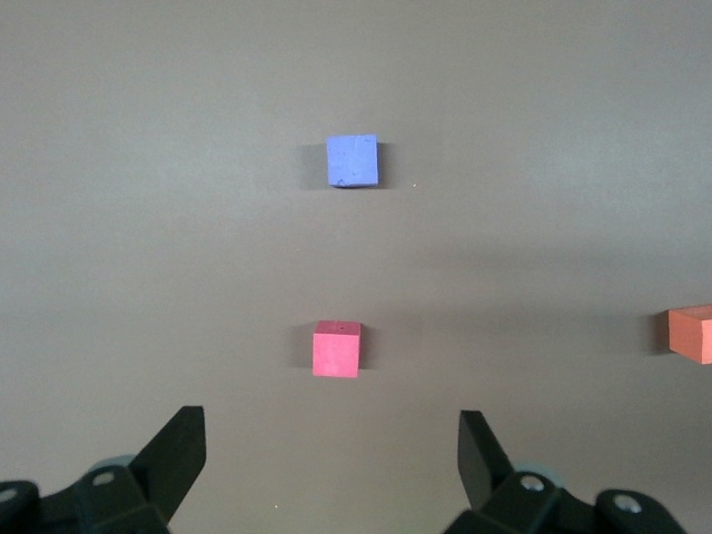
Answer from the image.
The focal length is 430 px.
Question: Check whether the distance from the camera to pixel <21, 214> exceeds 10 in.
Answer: Yes

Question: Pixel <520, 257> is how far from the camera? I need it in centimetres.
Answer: 59.5

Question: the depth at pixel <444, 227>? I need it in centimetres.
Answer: 59.2

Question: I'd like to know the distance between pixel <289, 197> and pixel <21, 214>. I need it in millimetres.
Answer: 384

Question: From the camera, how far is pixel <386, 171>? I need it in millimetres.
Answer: 583

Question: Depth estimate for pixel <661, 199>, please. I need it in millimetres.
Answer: 577

